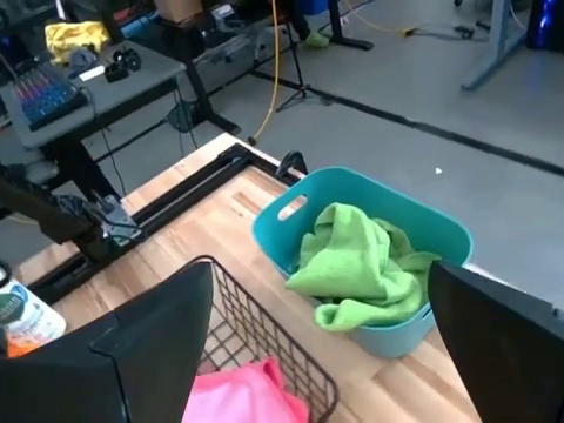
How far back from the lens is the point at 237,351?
~22.2 in
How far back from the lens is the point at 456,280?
~3.6 in
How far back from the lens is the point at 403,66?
~113.5 in
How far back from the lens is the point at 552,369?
~2.4 in
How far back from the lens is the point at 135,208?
~35.0 in
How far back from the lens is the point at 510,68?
~97.4 in
